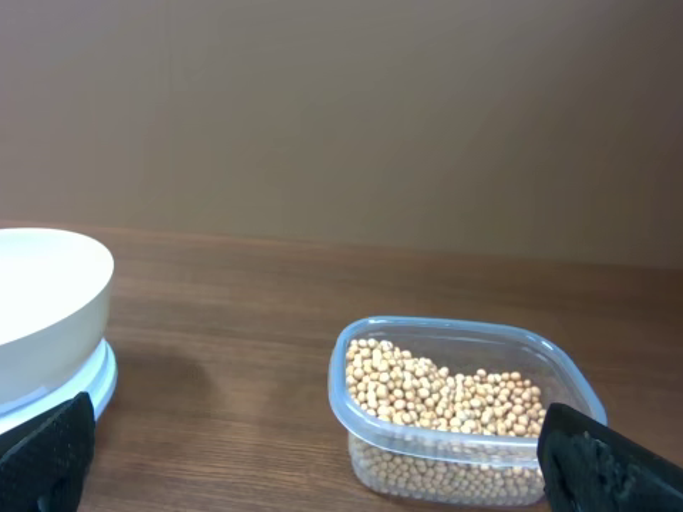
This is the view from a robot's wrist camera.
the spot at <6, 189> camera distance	60.7 cm.
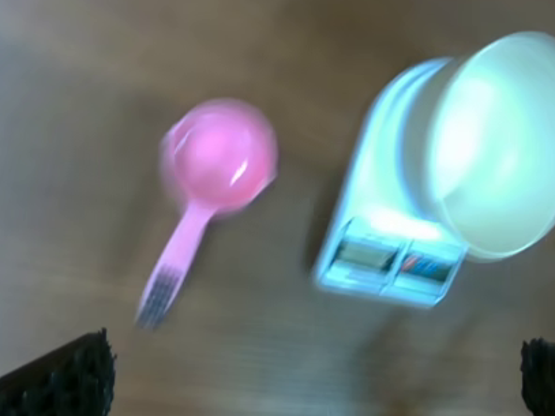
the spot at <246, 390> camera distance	39.1 cm.
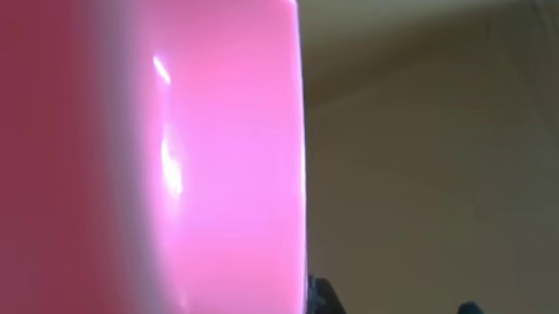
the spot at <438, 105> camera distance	88.4 cm.
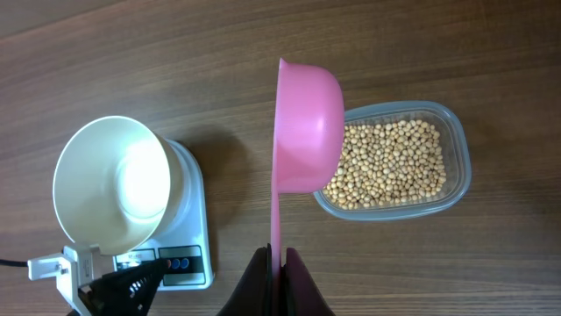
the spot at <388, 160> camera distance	32.4 cm.
